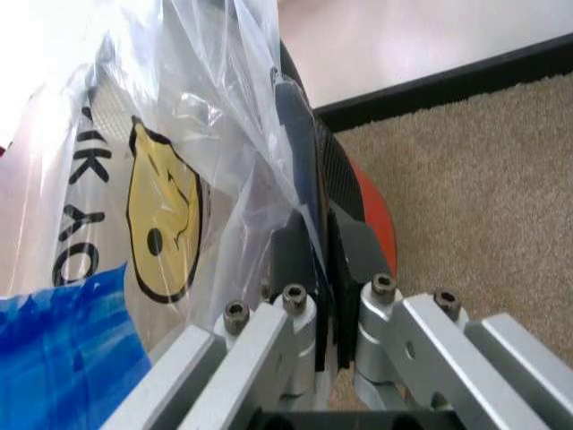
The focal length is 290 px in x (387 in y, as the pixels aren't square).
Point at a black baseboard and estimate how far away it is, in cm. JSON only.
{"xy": [532, 63], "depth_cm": 39.2}
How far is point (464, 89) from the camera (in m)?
0.433
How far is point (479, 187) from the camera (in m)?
0.403
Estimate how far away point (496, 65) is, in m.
0.402
